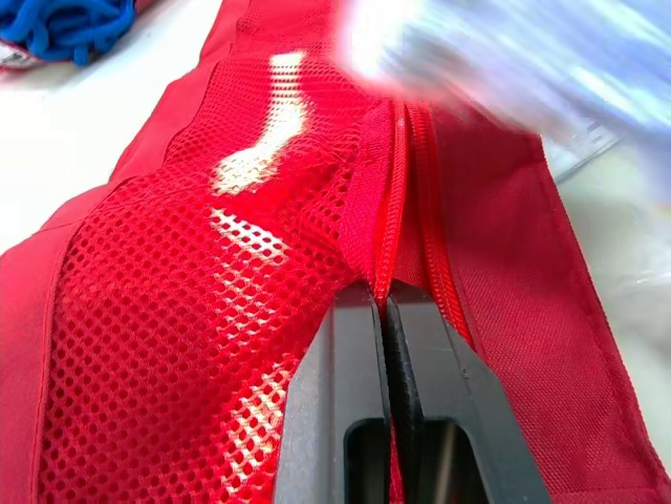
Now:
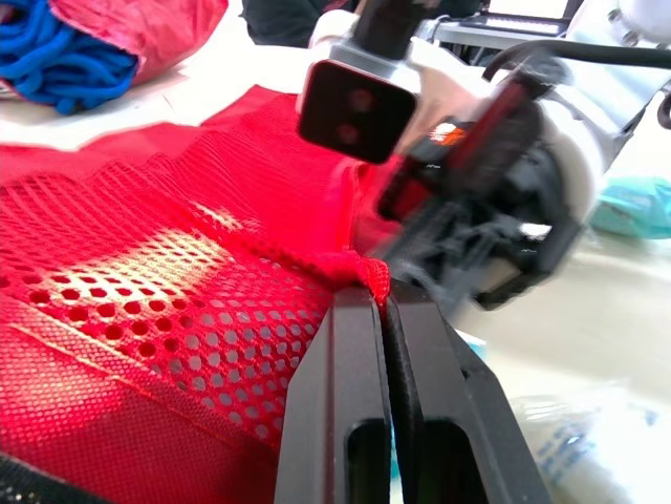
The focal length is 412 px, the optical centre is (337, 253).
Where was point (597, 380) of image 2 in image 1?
out of view
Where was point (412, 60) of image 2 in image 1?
out of view
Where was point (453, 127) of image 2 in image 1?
out of view
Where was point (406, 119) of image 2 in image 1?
out of view
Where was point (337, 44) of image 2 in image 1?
out of view
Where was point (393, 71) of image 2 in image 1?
out of view
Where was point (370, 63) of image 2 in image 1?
out of view
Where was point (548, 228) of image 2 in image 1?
out of view
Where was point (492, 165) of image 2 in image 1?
out of view
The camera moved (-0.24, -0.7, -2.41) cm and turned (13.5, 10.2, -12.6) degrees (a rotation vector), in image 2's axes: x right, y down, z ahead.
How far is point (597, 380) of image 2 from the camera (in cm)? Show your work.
Same point in image 1: out of view, so can't triangulate
Estimated depth ≈ 15.5 cm
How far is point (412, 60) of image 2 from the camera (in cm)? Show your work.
Same point in image 1: out of view, so can't triangulate
Estimated depth ≈ 13.8 cm
